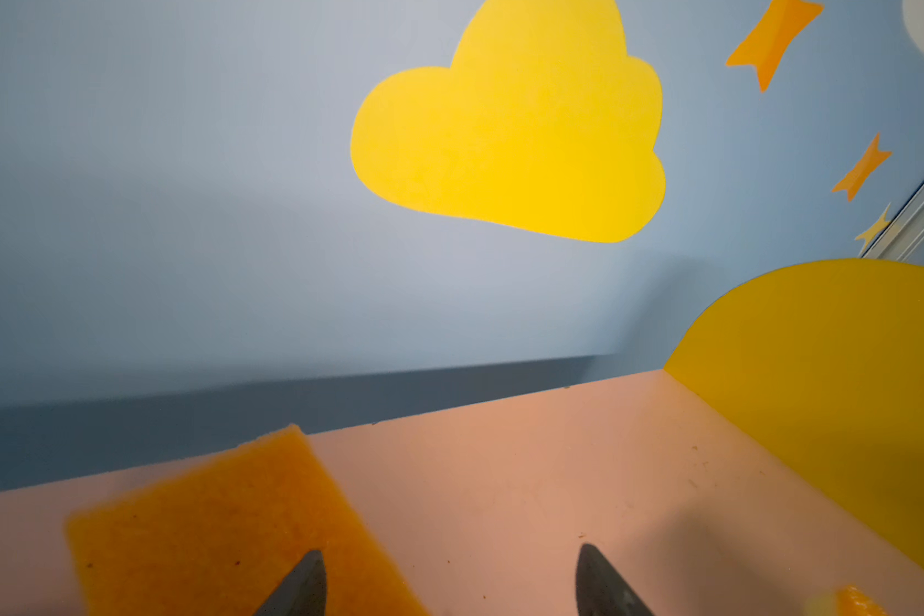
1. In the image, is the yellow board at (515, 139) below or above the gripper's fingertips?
In the image, the yellow board at (515, 139) is above the gripper's fingertips.
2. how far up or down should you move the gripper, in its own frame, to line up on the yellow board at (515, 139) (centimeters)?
The TCP, moving up or down in the gripper's frame to center on the yellow board at (515, 139), needs to go 9.3 cm up.
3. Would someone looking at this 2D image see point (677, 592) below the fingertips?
Yes.
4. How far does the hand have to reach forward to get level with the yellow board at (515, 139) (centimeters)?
Approximately 19.3 cm.
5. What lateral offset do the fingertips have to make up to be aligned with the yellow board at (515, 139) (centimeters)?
4.3 cm to the right to line up with the yellow board at (515, 139).
